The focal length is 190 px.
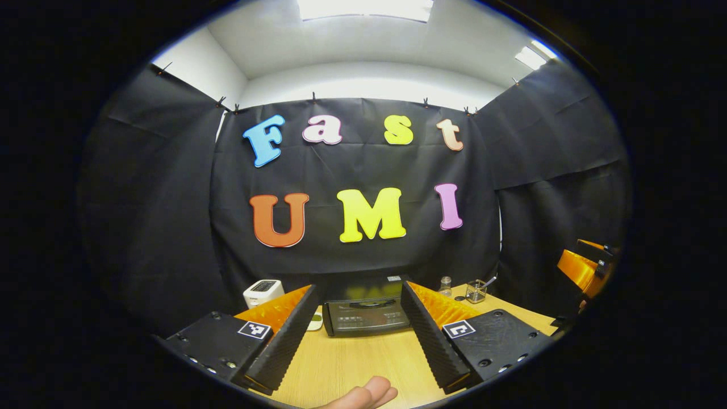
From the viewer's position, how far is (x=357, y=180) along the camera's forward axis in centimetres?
92.1

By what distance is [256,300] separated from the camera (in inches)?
19.00

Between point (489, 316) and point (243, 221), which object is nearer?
point (489, 316)

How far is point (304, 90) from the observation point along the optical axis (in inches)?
42.32

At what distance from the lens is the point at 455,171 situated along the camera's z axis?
0.953 m

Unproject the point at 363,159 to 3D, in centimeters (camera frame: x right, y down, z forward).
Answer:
(1.1, -29.5, 94.2)

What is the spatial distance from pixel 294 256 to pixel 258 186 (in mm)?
439

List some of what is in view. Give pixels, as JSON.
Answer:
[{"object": "wooden table", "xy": [346, 363]}]

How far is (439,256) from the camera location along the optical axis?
870 millimetres

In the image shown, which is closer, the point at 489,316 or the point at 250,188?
the point at 489,316

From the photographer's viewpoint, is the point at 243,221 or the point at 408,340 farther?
the point at 243,221

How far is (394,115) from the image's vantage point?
1017mm

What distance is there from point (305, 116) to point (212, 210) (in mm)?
812

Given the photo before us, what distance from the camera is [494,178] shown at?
93.2cm

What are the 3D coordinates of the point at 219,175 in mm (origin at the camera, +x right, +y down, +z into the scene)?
(-745, -191, 728)

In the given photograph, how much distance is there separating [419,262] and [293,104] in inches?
51.57

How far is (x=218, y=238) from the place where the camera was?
2.302ft

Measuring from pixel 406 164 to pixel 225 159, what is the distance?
1.013 meters
